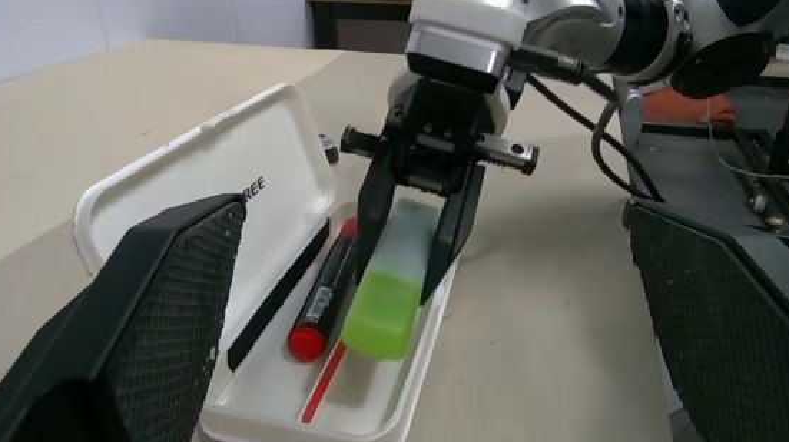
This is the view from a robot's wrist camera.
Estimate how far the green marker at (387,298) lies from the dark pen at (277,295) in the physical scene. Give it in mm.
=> 72 millimetres.
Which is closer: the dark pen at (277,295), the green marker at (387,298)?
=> The green marker.
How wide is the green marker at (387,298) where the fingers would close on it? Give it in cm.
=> 3 centimetres.
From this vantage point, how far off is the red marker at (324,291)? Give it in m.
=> 0.28 metres.
